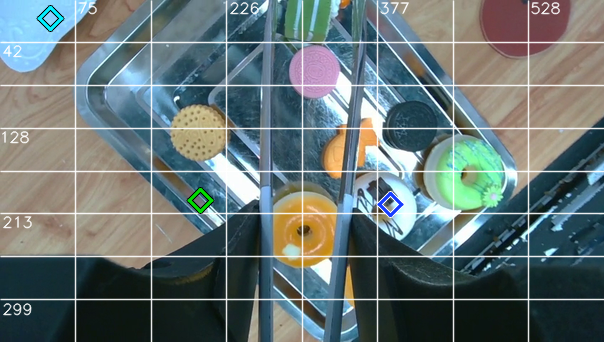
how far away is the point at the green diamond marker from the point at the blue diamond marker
7 inches
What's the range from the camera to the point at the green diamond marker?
11 inches
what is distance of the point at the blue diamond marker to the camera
10 inches
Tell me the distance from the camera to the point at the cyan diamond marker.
10 inches
